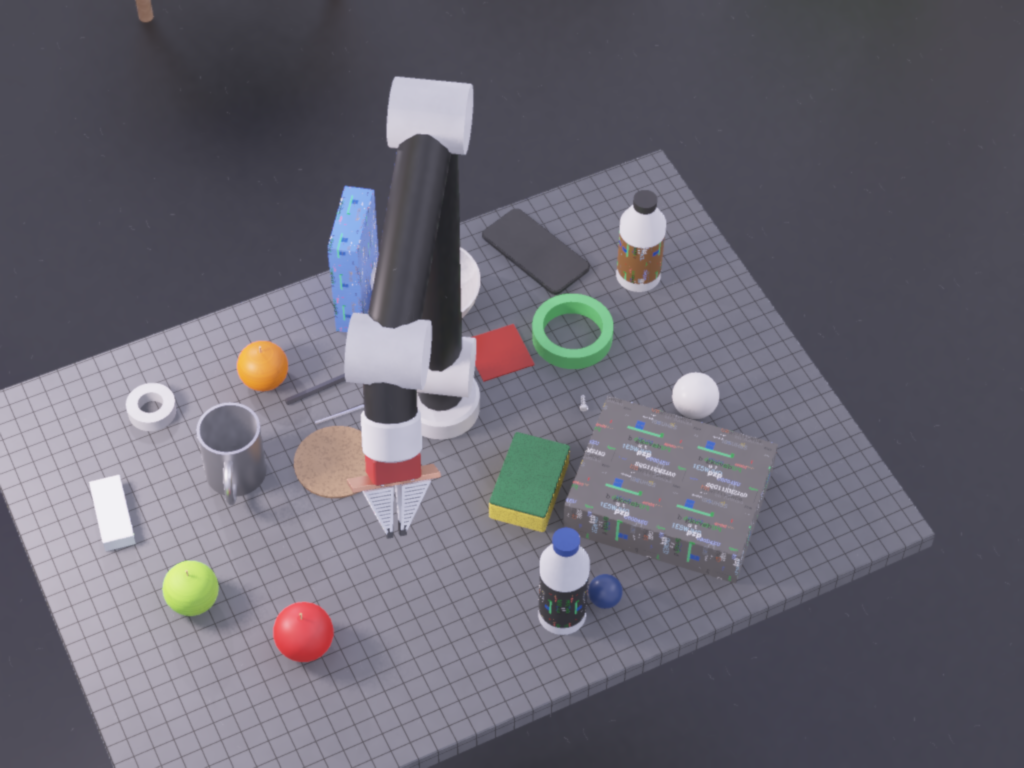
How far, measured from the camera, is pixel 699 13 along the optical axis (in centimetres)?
406.7

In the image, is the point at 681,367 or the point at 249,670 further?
the point at 681,367

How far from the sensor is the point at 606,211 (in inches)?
107.66

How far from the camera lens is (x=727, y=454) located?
7.988 feet

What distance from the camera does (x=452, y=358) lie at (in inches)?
95.29

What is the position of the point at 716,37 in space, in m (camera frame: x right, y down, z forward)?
(0.400, -0.678, 4.028)

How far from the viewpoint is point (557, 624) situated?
7.684 ft

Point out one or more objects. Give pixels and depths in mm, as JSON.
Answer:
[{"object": "box", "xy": [353, 255], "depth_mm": 2484}]

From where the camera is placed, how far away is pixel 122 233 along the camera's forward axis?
3.724 metres

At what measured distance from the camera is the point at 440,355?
2407mm

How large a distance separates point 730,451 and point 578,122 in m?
1.570

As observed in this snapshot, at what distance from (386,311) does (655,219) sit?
0.583 metres

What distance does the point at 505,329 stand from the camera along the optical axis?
2.614 meters

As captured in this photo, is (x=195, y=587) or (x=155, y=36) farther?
(x=155, y=36)

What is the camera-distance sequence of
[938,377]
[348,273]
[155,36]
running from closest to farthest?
[348,273] → [938,377] → [155,36]

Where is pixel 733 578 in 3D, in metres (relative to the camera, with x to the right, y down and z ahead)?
(0.257, 0.226, 2.393)

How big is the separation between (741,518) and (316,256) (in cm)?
150.1

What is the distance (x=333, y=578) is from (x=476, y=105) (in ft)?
5.575
